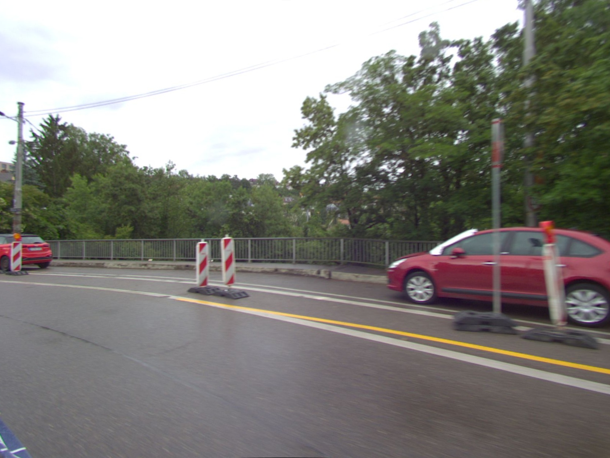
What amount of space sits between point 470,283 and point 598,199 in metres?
5.24

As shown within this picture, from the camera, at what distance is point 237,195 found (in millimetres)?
41557

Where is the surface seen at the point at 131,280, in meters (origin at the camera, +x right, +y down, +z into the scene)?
(-5.25, 1.51, 11.27)

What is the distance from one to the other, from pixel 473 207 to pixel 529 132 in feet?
8.50

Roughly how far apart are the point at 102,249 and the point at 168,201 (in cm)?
1259

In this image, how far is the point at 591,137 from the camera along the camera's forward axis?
982 centimetres

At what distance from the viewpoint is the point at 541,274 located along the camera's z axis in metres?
6.16

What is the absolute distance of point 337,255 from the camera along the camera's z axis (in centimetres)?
1440

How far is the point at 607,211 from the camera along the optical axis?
9.54 meters

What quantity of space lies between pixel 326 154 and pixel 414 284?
5.83 metres

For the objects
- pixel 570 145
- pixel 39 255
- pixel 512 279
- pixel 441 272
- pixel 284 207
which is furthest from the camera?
pixel 284 207

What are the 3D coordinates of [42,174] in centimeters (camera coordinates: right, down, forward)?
(-3282, -656, 4610)

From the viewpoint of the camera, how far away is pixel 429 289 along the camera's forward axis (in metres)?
7.41

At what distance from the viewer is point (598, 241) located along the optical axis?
5.90 meters

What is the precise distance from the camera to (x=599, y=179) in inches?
344

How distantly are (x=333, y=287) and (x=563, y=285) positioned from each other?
4926 mm

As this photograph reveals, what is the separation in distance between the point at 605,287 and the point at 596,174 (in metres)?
4.37

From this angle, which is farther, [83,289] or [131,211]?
[131,211]

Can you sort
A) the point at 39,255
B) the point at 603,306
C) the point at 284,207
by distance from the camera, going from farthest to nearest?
the point at 284,207 > the point at 39,255 > the point at 603,306

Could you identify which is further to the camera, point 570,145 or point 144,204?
point 144,204

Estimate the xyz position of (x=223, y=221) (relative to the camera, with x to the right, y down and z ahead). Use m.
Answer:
(-8.64, -0.73, 39.73)

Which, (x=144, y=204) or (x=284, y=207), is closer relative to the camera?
(x=144, y=204)

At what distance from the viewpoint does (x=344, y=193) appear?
43.5ft
